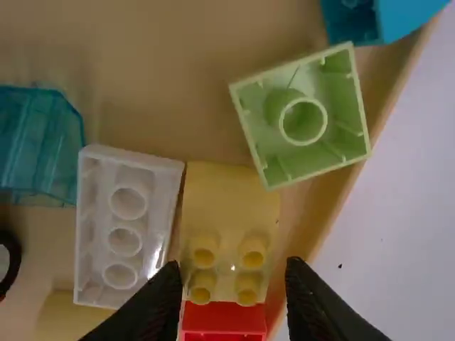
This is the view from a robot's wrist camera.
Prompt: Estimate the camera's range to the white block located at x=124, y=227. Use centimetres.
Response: 9.8

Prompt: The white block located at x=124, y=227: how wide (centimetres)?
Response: 3.3

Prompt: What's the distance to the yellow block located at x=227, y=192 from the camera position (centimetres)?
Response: 8.5

